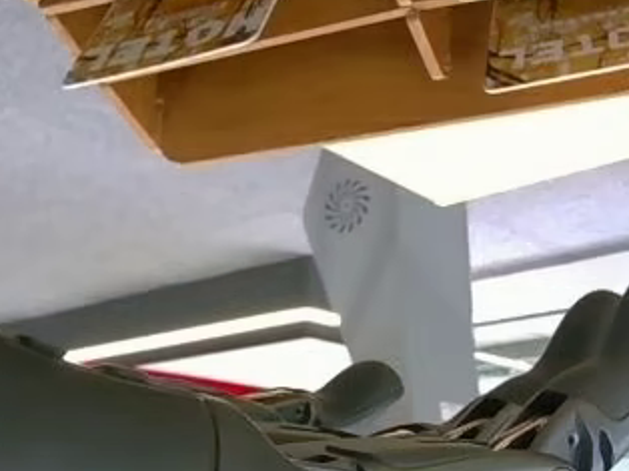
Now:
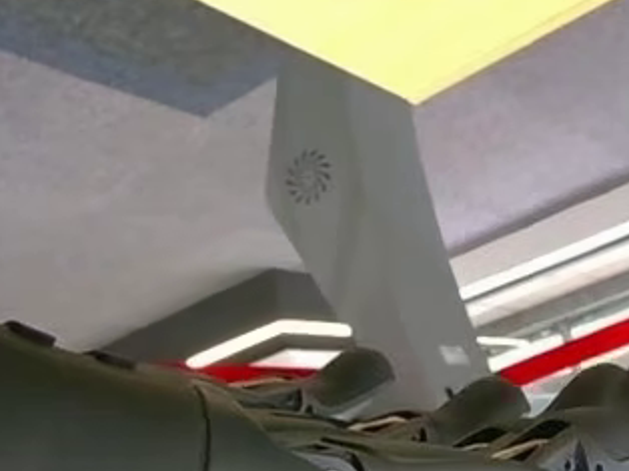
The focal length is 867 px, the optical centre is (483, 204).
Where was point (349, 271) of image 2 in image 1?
[370, 301]
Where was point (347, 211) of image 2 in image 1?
[376, 249]
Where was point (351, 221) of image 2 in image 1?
[378, 260]
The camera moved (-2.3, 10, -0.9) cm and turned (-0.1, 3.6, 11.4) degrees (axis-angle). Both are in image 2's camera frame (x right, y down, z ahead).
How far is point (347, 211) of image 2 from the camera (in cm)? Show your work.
Same point in image 1: (376, 249)
Lens distortion: small
With the camera's turn undone = (376, 249) rotated by (0.1, -3.6, -11.4) degrees = (332, 274)
Disparity in y = 274 - 211 = 63 px
Pixels from centre = 274 - 204 = 70 px
Depth = (focal length · move down - pixels from centre · move ahead) / disparity = (867 · 10 - 70 · (-0.9)) / 63 = (8670 - (-63)) / 63 = 8733 / 63 = 138.6 cm
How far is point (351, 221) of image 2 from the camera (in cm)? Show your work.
Same point in image 1: (378, 260)
Lens distortion: small
With the camera's turn undone = (378, 260) rotated by (0.1, -3.6, -11.4) degrees = (336, 284)
Disparity in y = 284 - 221 = 63 px
Pixels from centre = 284 - 204 = 80 px
Depth = (focal length · move down - pixels from centre · move ahead) / disparity = (867 · 10 - 80 · (-0.9)) / 63 = (8670 - (-72)) / 63 = 8742 / 63 = 138.8 cm
